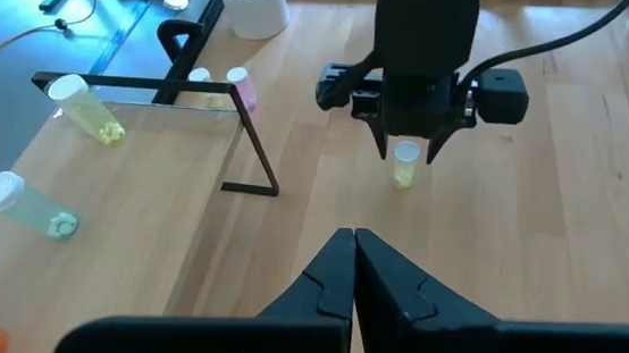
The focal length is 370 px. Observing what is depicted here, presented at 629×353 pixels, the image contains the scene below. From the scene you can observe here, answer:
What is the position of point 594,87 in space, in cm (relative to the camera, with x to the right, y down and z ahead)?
(37.0, -11.7, 47.8)

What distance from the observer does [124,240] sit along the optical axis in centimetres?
27.5

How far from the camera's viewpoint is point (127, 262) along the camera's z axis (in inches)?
10.44

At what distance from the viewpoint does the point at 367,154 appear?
467mm

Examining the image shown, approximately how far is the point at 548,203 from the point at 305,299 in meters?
0.43

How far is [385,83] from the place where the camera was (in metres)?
0.28

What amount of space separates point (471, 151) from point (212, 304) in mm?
350

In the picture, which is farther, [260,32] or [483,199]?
[260,32]

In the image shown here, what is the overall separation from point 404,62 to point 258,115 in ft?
1.07

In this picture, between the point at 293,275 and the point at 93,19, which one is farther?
the point at 93,19

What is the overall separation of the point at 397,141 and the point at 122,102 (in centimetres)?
31.6

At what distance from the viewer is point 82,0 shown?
2.42 metres

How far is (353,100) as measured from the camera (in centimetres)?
34.2

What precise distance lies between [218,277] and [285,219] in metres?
0.10

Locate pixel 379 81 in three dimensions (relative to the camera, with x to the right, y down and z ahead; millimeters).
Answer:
(60, -88, 339)

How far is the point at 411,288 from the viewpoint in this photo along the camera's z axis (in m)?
0.07

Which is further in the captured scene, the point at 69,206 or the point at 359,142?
the point at 359,142

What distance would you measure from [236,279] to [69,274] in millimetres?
169

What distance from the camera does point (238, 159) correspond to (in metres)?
0.49

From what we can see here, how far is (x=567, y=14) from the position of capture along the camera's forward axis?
1.838 ft

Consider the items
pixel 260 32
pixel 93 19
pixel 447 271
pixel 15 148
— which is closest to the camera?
pixel 447 271

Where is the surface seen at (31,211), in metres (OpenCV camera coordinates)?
(-0.197, 0.025, 0.256)

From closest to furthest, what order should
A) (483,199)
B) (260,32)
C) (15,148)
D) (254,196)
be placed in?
1. (483,199)
2. (254,196)
3. (260,32)
4. (15,148)
